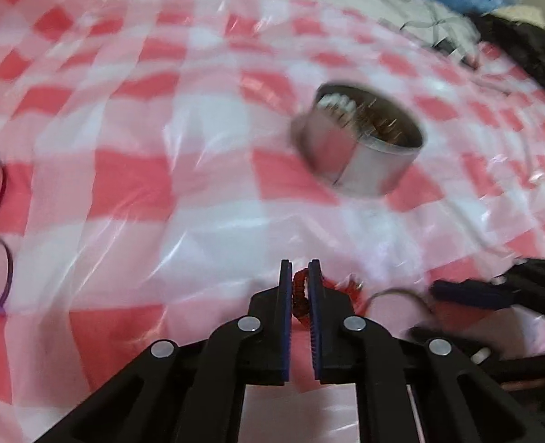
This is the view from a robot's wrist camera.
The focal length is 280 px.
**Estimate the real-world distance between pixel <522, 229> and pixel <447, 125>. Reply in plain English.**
The Euclidean distance from pixel <522, 229> to pixel <447, 125> measures 15.3cm.

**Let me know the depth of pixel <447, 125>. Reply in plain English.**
Seen from the camera, pixel <447, 125> lies at a depth of 27.0cm.

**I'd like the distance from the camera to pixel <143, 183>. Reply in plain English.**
The range from the camera to pixel <143, 183> is 16.3cm.

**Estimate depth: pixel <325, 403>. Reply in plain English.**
In this image, the depth of pixel <325, 403> is roughly 11.5cm.

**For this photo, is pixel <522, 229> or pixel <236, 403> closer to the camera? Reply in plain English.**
Comparing pixel <522, 229> and pixel <236, 403>, the smaller distance from the camera belongs to pixel <236, 403>.

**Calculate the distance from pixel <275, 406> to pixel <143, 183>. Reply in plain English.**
Between pixel <275, 406> and pixel <143, 183>, the distance is 14.7cm.

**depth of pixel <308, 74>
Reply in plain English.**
The camera is separated from pixel <308, 74> by 28.2cm.

